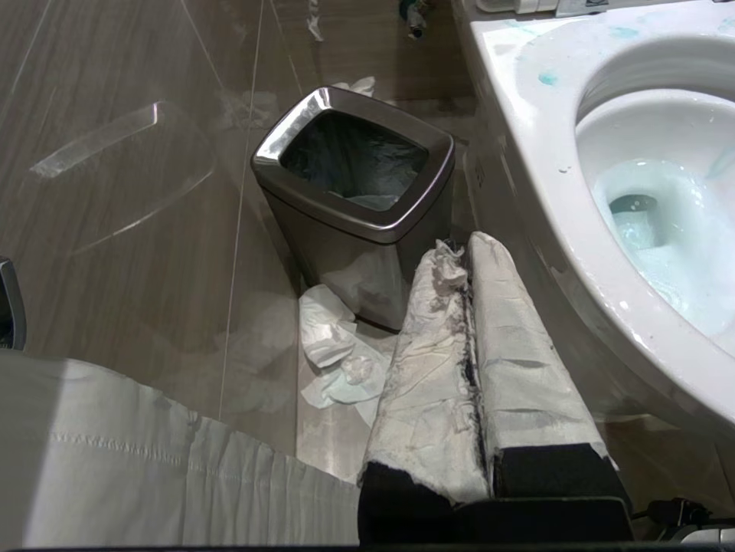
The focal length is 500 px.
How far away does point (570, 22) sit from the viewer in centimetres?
55.1

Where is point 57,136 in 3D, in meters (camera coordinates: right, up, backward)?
(-0.194, 0.088, -0.335)

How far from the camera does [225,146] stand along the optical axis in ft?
2.112

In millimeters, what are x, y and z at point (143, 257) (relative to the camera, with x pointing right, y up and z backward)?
(-177, 15, -418)

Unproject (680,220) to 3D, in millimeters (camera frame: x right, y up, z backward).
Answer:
(415, 74, -624)

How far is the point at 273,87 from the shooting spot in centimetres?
94.0

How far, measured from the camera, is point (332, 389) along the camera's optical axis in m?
0.835

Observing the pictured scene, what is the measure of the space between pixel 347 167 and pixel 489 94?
32.1cm

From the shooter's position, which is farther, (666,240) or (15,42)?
(666,240)

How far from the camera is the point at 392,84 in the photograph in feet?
3.651

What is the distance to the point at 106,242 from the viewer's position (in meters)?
0.372

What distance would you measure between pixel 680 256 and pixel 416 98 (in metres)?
0.707

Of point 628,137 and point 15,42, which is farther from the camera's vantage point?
point 628,137

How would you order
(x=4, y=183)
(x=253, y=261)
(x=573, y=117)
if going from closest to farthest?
(x=4, y=183) → (x=573, y=117) → (x=253, y=261)

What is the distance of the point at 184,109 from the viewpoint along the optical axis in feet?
1.738

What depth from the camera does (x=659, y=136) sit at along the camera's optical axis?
0.598m

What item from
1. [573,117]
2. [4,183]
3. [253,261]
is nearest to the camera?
[4,183]

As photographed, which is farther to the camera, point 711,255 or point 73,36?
point 711,255

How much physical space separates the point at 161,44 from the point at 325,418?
56.9 centimetres

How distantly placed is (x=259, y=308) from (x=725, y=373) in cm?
54.9

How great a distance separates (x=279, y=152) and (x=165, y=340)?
0.342 m

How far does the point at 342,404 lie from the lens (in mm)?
826

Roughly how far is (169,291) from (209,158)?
0.197 meters
